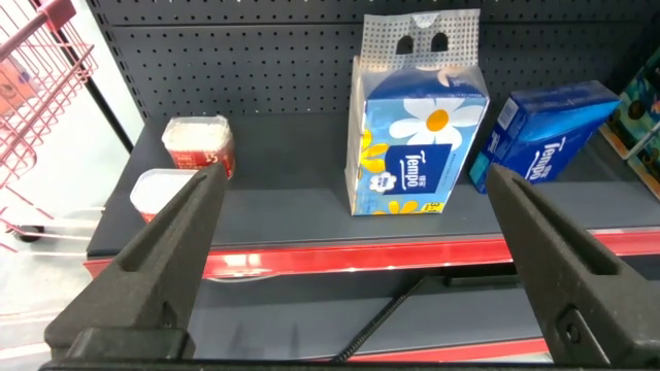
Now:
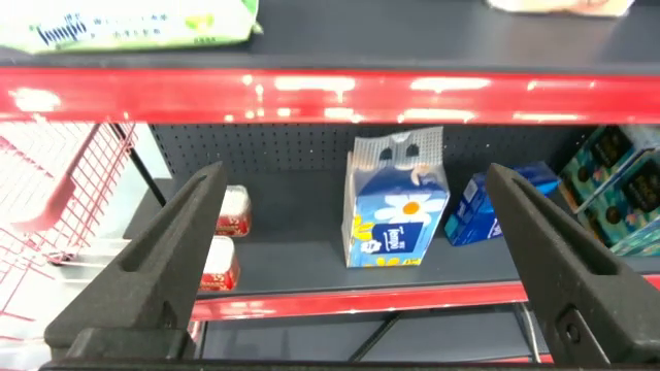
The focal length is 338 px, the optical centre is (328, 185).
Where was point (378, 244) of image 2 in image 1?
[393, 179]
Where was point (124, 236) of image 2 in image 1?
[101, 208]
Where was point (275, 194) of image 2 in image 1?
[265, 137]
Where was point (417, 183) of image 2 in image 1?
[446, 85]
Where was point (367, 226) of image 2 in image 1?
[379, 149]
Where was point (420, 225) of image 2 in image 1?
[447, 149]
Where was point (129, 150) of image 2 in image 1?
[85, 79]
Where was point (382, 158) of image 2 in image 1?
[399, 51]
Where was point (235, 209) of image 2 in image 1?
[212, 144]
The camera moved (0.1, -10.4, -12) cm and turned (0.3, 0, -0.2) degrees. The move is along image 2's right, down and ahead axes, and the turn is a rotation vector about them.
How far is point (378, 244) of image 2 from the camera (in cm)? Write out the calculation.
Same point in image 1: (393, 179)
Lens distortion: small
With the camera's turn undone = (393, 179) rotated by (-0.3, 0, 0.2) degrees = (393, 181)
Shift in y = 181 - 244 = -63 px
Pixels from centre = 181 - 185 = -4 px
Depth = (focal length · move down - pixels from centre · move ahead) / shift = (338 · (-10.4) - (-4) · (-12)) / (-63) = (-3515.2 - 48) / (-63) = -3563.2 / (-63) = 56.6 cm
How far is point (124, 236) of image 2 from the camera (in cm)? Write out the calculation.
Same point in image 1: (101, 208)
Lens distortion: small
With the camera's turn undone = (101, 208) rotated by (-0.3, 0, 0.2) degrees = (101, 209)
Shift in y = 209 - 236 = -27 px
Pixels from centre = 209 - 185 = 24 px
Depth = (focal length · move down - pixels from centre · move ahead) / shift = (338 · (-10.4) - 24 · (-12)) / (-27) = (-3515.2 - (-288)) / (-27) = -3227.2 / (-27) = 119.5 cm
